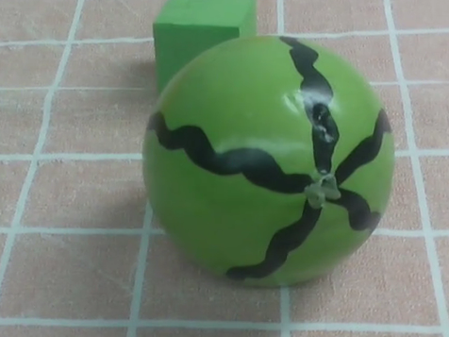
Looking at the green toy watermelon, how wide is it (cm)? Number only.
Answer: 7.3
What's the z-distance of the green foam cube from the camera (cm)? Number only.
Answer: 32.9
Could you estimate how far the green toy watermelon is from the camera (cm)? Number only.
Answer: 23.2
